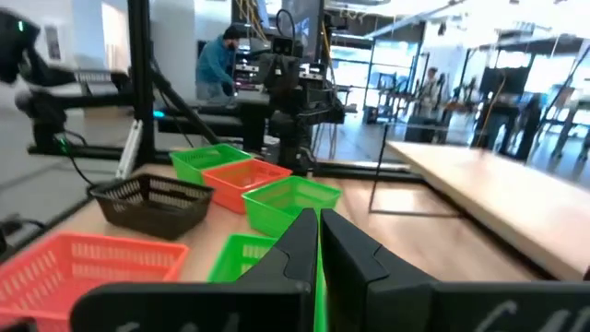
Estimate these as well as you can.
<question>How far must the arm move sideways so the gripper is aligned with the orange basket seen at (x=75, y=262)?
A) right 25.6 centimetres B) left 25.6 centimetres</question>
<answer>B)</answer>
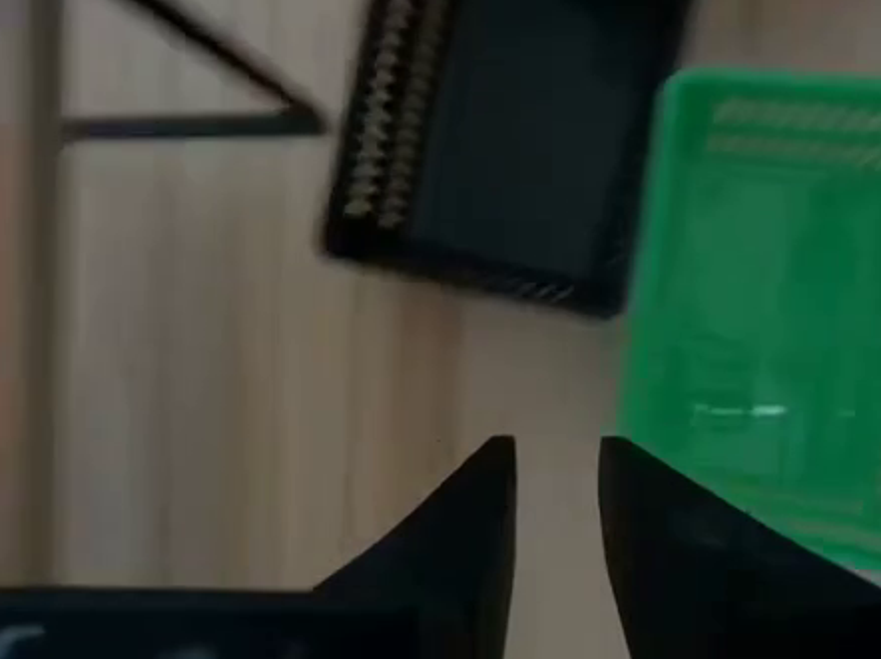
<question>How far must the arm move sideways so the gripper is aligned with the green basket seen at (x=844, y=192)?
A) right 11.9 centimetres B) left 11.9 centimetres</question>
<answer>A)</answer>
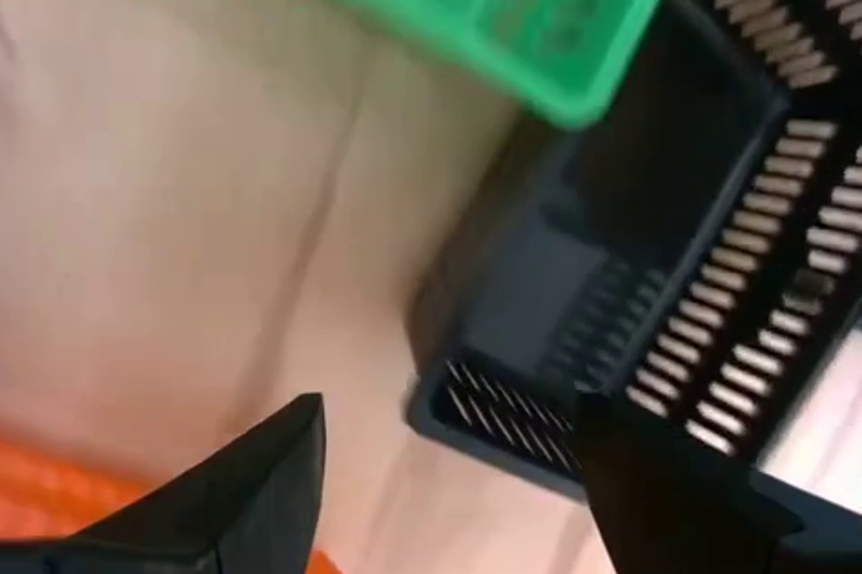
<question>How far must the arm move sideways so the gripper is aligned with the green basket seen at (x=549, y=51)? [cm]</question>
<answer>right 1.8 centimetres</answer>
